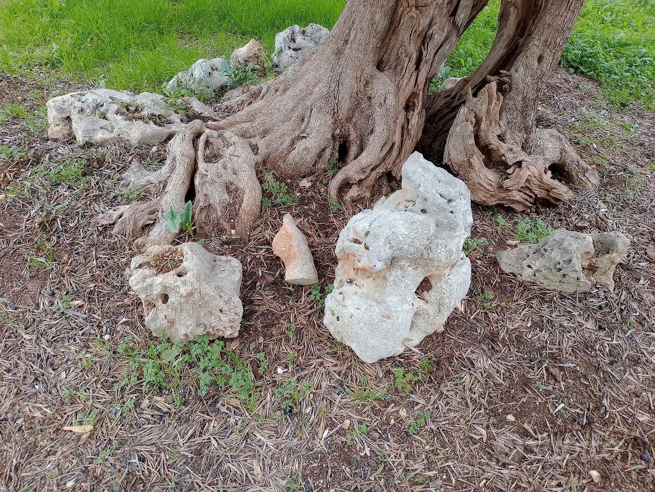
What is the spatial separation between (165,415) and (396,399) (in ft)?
4.52

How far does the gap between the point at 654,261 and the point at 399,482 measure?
282cm

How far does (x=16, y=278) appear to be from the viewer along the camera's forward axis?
2762 mm

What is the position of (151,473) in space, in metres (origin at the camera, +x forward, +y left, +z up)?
(2.10, 0.95, -1.23)

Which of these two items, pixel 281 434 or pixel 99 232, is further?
pixel 99 232

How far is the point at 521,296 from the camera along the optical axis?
289 cm

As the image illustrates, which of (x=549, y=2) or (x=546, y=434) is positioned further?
(x=549, y=2)

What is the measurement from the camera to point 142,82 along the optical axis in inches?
169

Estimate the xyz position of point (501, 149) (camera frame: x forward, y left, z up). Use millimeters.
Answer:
(3342, -1510, 834)

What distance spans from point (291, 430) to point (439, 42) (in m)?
3.11

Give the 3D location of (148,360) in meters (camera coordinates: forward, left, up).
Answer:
(2.42, 1.12, -0.72)

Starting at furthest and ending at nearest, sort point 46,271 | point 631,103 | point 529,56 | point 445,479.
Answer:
1. point 631,103
2. point 529,56
3. point 46,271
4. point 445,479

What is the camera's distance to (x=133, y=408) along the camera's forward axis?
2.28m

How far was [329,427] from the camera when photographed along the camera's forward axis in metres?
2.27

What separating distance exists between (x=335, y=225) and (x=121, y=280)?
1.62m

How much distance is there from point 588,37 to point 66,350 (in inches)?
303

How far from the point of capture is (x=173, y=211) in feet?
9.01

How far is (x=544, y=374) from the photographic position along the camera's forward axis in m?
2.53

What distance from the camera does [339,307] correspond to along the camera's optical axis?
236 centimetres

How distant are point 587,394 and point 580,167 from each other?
2243mm

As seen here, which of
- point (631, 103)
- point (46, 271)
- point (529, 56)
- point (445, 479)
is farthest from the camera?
point (631, 103)

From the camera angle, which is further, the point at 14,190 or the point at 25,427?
the point at 14,190

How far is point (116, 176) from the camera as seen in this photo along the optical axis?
10.9ft
